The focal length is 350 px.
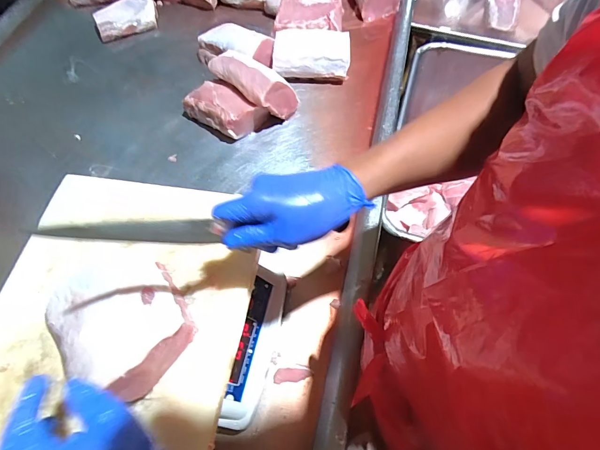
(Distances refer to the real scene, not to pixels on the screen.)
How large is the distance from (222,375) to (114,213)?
0.854 ft

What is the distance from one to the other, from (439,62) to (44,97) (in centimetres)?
110.0

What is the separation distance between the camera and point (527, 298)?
0.162 metres

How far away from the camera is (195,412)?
366mm

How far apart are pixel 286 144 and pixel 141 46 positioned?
1.881 ft

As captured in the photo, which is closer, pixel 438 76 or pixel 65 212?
pixel 65 212

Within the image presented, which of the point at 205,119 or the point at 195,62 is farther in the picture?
the point at 195,62

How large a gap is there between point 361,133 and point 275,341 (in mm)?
459

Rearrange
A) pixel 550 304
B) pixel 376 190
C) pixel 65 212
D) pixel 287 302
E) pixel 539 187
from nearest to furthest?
pixel 550 304 → pixel 539 187 → pixel 376 190 → pixel 65 212 → pixel 287 302

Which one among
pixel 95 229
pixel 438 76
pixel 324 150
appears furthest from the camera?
pixel 438 76

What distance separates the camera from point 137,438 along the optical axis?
0.831 feet

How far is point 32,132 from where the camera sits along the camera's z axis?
2.779 ft

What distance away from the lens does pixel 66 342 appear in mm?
353

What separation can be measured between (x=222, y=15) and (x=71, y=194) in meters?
0.802

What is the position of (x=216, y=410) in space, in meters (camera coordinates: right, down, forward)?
(-0.088, 0.195, 0.373)

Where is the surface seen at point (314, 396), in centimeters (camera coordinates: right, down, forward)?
(2.2, 25.4, 52.8)

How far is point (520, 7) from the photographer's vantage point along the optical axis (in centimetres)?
116.5

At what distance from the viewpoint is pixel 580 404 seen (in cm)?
13.6

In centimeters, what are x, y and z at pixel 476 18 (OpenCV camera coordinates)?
(58.6, -68.4, 117.5)

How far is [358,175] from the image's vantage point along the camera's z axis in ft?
1.065

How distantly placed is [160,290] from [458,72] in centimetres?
115.9

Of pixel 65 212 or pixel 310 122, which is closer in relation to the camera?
pixel 65 212

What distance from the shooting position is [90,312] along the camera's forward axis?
35.6 cm
